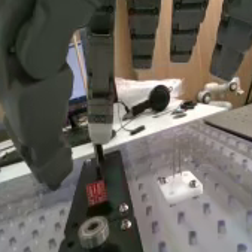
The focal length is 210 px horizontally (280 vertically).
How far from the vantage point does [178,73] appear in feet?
8.385

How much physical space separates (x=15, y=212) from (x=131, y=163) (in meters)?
0.172

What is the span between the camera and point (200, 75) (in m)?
2.600

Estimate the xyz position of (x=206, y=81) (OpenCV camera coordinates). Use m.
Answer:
(1.069, -0.447, 2.700)

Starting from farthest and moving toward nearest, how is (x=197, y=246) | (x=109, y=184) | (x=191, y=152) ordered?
(x=191, y=152) > (x=109, y=184) > (x=197, y=246)

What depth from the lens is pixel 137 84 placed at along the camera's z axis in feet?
3.644

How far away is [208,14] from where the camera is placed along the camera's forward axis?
261.9 centimetres

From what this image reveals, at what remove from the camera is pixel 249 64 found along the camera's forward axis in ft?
9.144

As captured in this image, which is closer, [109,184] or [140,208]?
[140,208]

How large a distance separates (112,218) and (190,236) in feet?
0.232

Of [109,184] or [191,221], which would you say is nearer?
[191,221]

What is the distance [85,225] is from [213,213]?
108mm

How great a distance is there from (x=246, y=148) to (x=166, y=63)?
2366mm

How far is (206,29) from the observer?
263.6cm

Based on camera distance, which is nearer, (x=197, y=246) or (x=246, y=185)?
(x=197, y=246)

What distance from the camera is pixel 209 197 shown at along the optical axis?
0.634 feet

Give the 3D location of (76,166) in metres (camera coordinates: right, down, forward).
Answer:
(-0.091, 0.056, 0.379)

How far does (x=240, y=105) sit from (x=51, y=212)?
3107mm

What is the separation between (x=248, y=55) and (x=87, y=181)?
3.127 meters

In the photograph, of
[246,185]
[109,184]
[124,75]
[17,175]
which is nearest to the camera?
[246,185]

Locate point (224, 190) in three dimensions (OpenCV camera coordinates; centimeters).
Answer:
(9.7, 4.8, 19.7)

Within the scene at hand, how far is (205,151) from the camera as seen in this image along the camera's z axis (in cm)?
28.9

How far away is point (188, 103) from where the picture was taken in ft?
3.073
